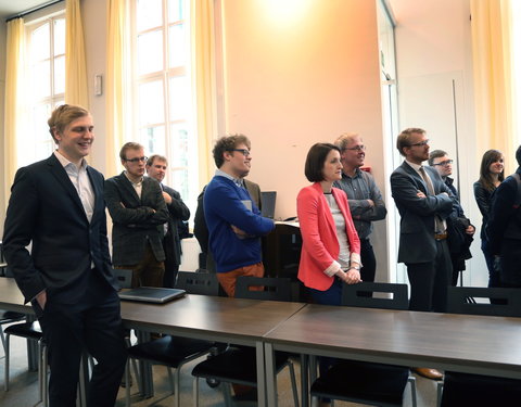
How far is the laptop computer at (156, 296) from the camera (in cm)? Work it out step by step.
Edge pixels: (119, 292), (184, 296)
Actual size ≈ 37.0 cm
Size in pixels = √((184 - 119)² + (296 - 292)²) = 65 px
Focal length ≈ 430 px
Distance from the camera = focal length × actual size / size in pixels = 430 × 37.0 / 65 = 244.8 cm
